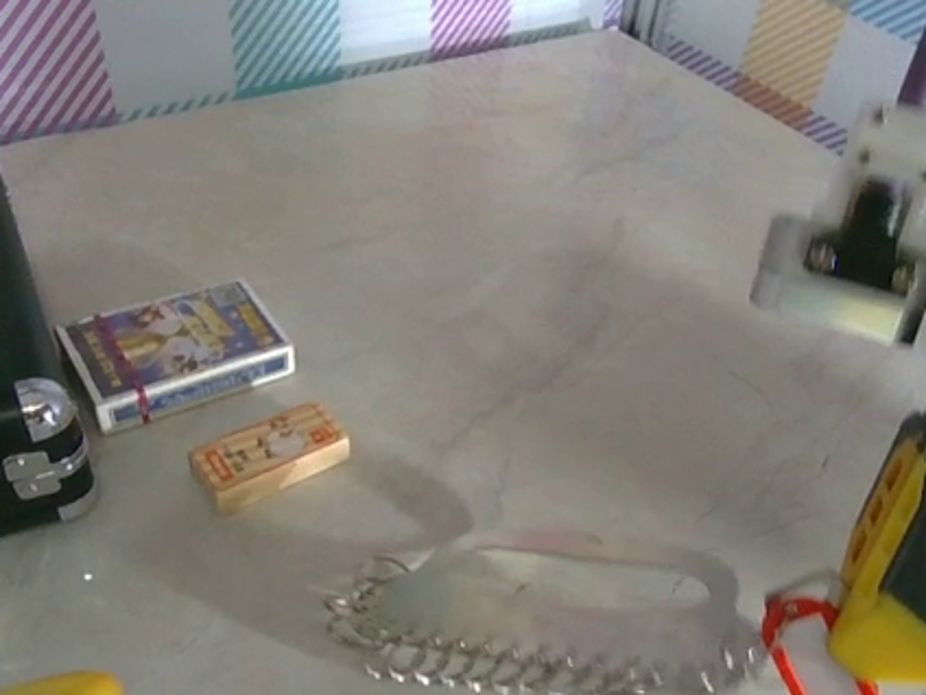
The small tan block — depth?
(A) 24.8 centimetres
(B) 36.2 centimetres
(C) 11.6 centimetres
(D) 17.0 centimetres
B
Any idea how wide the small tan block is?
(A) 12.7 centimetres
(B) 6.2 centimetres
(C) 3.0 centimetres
C
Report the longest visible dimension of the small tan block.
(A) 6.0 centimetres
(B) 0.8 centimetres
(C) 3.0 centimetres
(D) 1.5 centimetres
A
